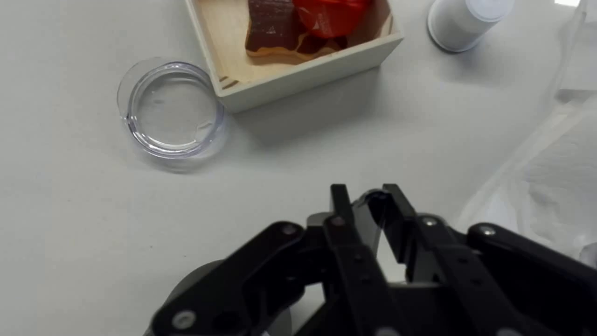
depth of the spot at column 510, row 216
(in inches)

Its depth is about 11.5 inches.

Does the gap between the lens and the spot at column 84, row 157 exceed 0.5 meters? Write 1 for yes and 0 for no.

0

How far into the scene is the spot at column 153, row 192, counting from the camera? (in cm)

27.8 centimeters, roughly.

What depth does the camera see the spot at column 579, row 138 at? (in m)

The spot at column 579, row 138 sits about 0.277 meters away.

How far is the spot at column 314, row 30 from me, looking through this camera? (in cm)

26.0 centimeters, roughly.

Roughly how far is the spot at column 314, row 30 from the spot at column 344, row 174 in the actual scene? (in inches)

4.6 inches

